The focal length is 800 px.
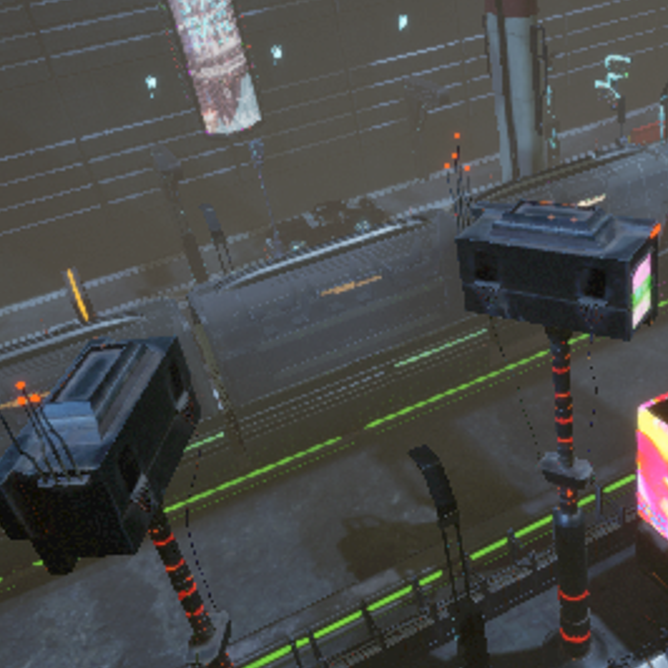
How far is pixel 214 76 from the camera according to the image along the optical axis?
35870 mm

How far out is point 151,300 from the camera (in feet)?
113

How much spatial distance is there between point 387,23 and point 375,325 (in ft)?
60.0

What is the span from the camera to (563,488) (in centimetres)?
1318

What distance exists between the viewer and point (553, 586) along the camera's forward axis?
56.1ft

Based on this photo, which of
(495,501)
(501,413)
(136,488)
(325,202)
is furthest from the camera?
(325,202)

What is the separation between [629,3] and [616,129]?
6.34 m

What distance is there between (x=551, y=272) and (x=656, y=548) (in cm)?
837

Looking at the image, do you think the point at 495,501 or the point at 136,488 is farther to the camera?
the point at 495,501

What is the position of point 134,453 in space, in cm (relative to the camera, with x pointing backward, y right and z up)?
(-916, -213, -135)

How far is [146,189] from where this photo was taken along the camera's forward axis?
3677cm

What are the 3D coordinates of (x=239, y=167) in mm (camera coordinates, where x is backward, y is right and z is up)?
(-37620, -3940, 7412)

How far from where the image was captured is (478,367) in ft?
81.3

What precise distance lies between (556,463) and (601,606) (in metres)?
5.22

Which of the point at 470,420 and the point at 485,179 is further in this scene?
the point at 485,179

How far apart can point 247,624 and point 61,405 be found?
12.4 metres

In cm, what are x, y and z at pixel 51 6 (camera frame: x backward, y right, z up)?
(-3267, -1031, 1221)

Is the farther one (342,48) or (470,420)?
(342,48)

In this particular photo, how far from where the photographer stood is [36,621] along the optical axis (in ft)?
70.1

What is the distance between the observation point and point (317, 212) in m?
35.9

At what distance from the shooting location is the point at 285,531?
874 inches

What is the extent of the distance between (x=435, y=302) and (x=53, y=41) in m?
18.6

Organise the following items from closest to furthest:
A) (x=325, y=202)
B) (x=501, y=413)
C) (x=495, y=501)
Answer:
(x=495, y=501)
(x=501, y=413)
(x=325, y=202)
